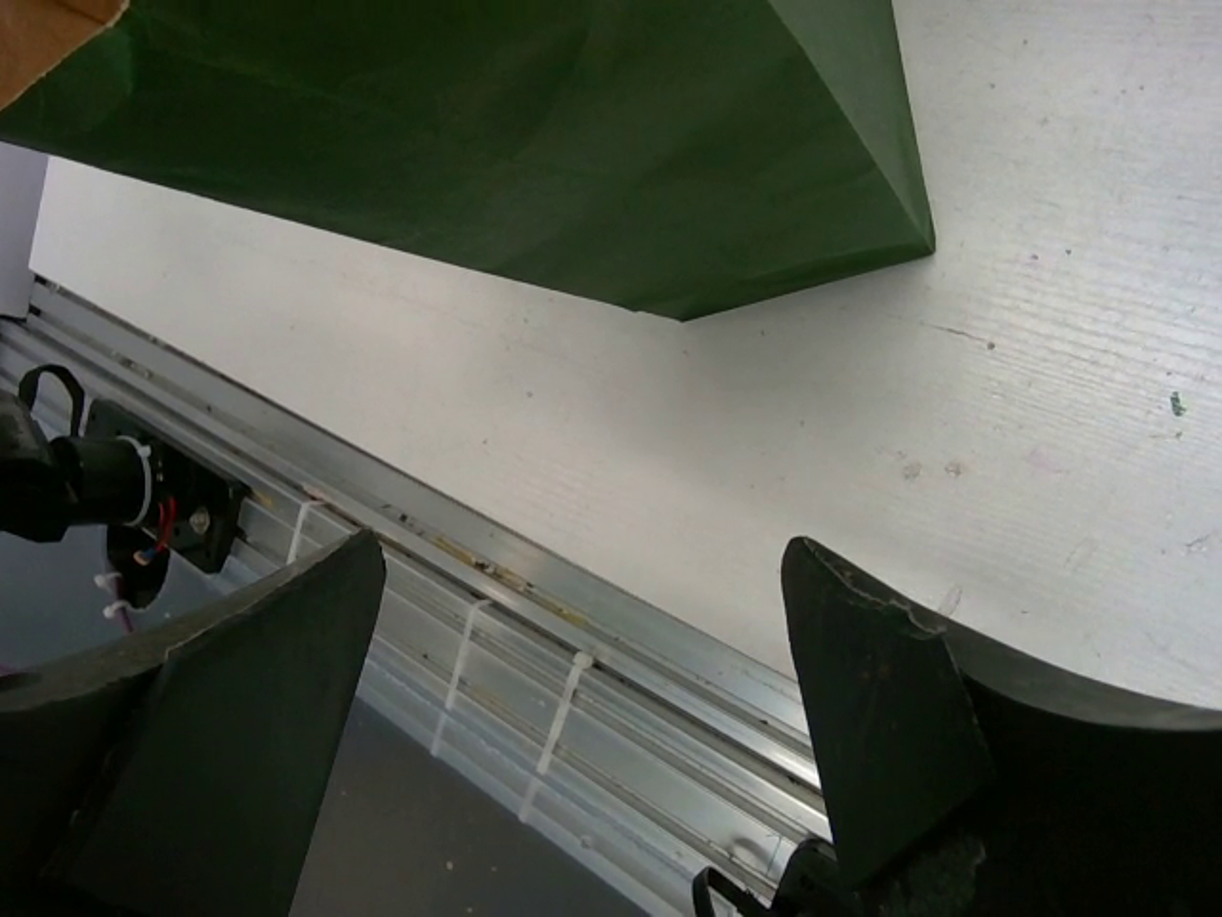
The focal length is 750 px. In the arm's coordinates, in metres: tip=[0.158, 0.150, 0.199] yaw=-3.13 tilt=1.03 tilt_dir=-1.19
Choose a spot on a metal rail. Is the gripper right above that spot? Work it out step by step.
Metal rail: at (573, 650)
Going straight down, the gripper lands at: (825, 528)
Offset right in the image: about -0.127 m
Offset up in the image: about -0.065 m
Image right, in the arm's axes = (cos(yaw), sin(yaw)) = (cos(-3.13), sin(-3.13)) = (-1.000, -0.012)
Image up, in the arm's axes = (-sin(yaw), cos(yaw)) = (0.012, -1.000)
Move = offset right * image right + offset up * image up = -0.127 * (-1.000, -0.012) + (-0.065) * (0.012, -1.000) = (0.126, 0.067) m
Goal = tip + move = (0.158, 0.150) + (0.126, 0.067) = (0.284, 0.217) m
Distance to move = sqrt(0.126^2 + 0.067^2) = 0.143 m
Lined up (within 0.02 m)? 0.143 >= 0.02, so no
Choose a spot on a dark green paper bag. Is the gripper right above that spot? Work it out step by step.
Dark green paper bag: at (573, 134)
Going straight down, the gripper lands at: (825, 528)
Offset right in the image: about -0.002 m
Offset up in the image: about 0.086 m
Image right, in the arm's axes = (cos(yaw), sin(yaw)) = (cos(-3.13), sin(-3.13)) = (-1.000, -0.012)
Image up, in the arm's axes = (-sin(yaw), cos(yaw)) = (0.012, -1.000)
Move = offset right * image right + offset up * image up = -0.002 * (-1.000, -0.012) + 0.086 * (0.012, -1.000) = (0.003, -0.086) m
Goal = tip + move = (0.158, 0.150) + (0.003, -0.086) = (0.161, 0.064) m
Distance to move = sqrt(0.003^2 + (-0.086)^2) = 0.086 m
Lined up (within 0.02 m)? 0.086 >= 0.02, so no
